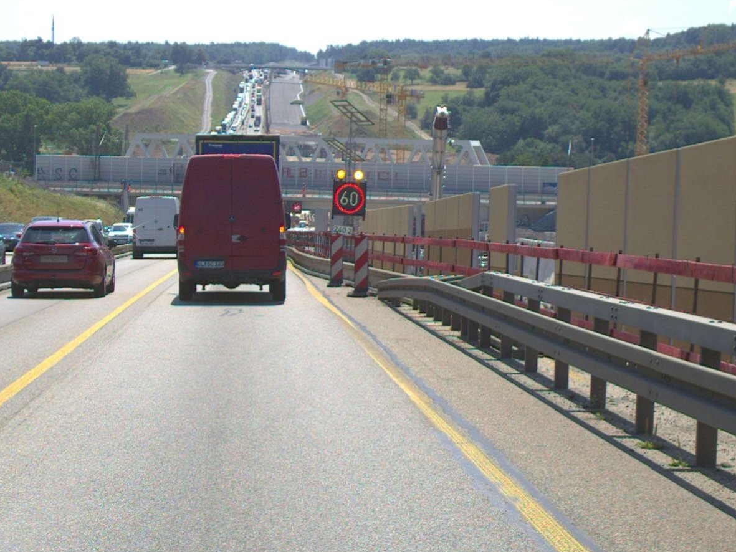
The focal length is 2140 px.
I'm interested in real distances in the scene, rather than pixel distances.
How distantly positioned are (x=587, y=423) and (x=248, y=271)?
21524 mm

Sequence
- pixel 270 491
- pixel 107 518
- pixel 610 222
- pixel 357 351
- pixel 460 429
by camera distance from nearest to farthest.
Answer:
1. pixel 107 518
2. pixel 270 491
3. pixel 460 429
4. pixel 357 351
5. pixel 610 222

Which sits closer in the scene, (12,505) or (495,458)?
(12,505)

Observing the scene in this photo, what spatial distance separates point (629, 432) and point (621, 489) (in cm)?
339

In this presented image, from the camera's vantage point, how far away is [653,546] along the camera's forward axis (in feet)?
33.2

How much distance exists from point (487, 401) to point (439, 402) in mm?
414

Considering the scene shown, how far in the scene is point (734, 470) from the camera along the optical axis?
1335cm

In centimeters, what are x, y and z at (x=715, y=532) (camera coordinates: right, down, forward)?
(170, 125, 1058)

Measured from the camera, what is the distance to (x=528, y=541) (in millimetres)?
10297

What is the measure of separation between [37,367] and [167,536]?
1091 cm

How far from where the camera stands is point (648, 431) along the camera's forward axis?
1560cm

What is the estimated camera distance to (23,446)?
1393 centimetres

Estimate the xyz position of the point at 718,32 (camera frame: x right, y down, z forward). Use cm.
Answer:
(183, -127, 1125)

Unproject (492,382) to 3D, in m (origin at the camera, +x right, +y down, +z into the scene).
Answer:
(1.16, 0.98, 19.97)

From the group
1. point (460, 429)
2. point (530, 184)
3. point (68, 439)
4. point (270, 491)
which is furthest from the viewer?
point (530, 184)

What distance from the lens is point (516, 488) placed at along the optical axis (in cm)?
1225

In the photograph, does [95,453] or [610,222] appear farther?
[610,222]

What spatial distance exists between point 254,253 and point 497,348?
12795 mm

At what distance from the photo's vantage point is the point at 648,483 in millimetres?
12504

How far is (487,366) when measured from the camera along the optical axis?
856 inches

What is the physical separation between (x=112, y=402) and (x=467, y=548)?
25.4 feet

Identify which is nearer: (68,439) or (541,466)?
(541,466)

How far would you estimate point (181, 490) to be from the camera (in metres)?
11.8
